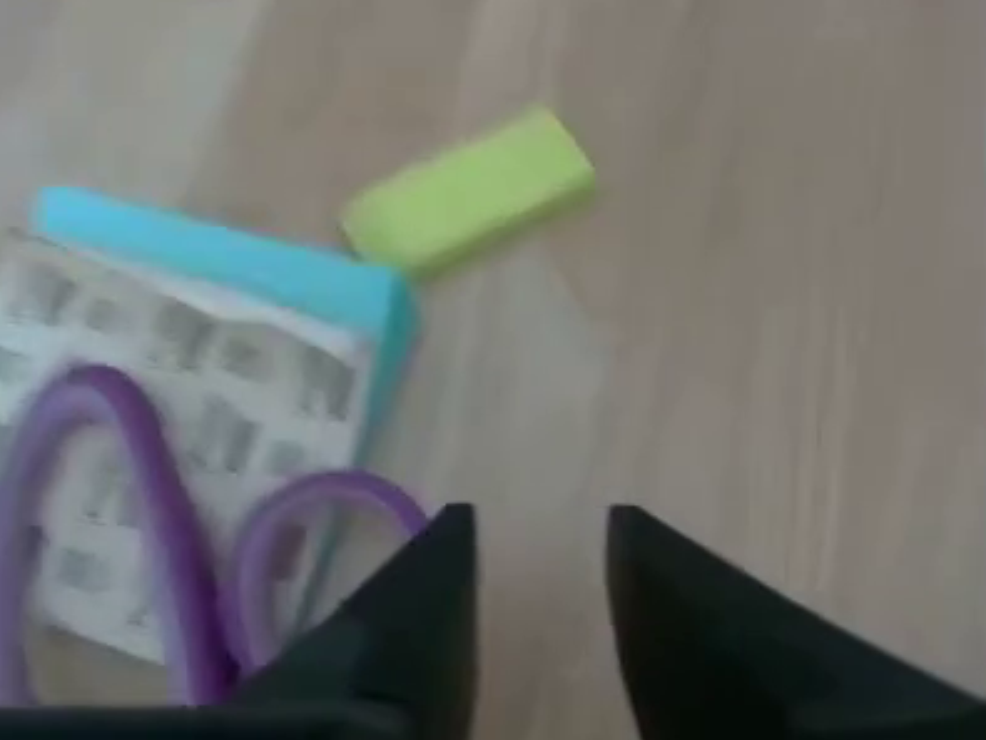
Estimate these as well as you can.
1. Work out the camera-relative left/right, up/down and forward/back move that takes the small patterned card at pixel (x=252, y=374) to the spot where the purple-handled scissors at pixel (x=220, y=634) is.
0.2 centimeters to the left, 4.2 centimeters down, 1.3 centimeters back
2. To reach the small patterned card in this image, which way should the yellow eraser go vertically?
down
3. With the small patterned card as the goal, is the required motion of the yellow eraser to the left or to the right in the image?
left
